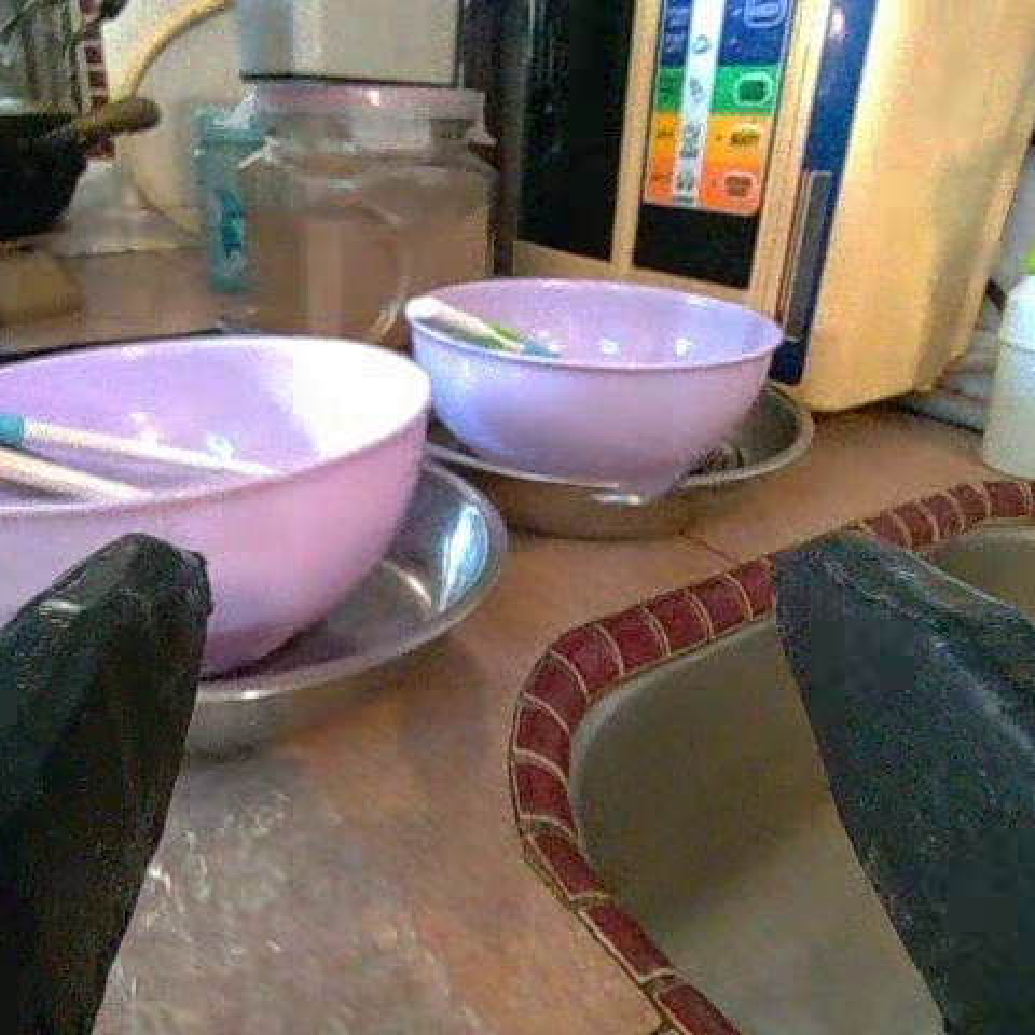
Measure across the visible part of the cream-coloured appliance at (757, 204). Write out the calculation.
True size ≈ 24.6 cm
Endpoints: (509, 204), (1010, 204)
Size in the image = 1010 − 509 = 501 px
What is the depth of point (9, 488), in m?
0.206
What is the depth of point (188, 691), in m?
0.091
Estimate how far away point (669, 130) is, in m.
0.393
